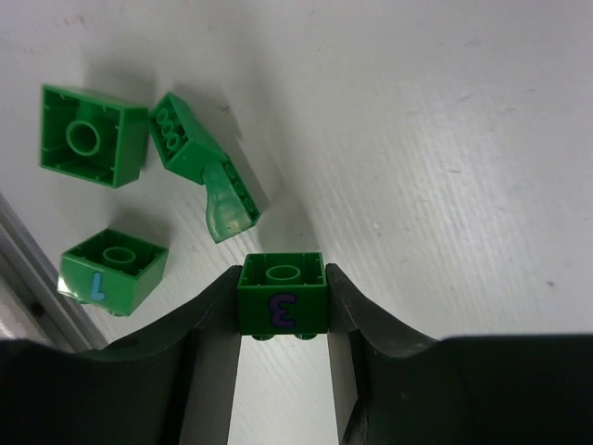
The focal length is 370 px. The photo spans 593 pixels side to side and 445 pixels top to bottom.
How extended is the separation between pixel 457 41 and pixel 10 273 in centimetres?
23.5

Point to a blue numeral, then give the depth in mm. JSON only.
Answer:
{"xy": [97, 288], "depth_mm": 147}

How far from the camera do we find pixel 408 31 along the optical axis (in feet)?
0.447

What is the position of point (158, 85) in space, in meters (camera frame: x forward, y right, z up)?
(0.150, -0.058, 0.057)

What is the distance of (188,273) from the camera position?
0.177m

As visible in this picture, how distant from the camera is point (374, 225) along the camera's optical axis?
162 mm

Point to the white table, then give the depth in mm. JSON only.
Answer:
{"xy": [445, 139], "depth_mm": 148}

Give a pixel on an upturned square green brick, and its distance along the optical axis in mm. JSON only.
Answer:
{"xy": [94, 136], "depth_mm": 145}

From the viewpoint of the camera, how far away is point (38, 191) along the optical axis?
170 millimetres

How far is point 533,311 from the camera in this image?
169mm

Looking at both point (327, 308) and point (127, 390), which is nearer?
point (127, 390)

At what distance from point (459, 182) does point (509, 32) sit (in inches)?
2.26

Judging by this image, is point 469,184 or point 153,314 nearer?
point 469,184

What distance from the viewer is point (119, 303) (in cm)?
14.9

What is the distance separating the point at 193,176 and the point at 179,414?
9.5cm

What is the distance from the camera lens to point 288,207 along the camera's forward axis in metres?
0.163

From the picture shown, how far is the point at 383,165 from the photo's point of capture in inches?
6.03

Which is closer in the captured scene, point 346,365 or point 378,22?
point 346,365

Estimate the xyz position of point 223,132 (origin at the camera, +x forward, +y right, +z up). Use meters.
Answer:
(0.154, -0.031, 0.039)

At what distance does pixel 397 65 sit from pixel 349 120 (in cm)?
2.7
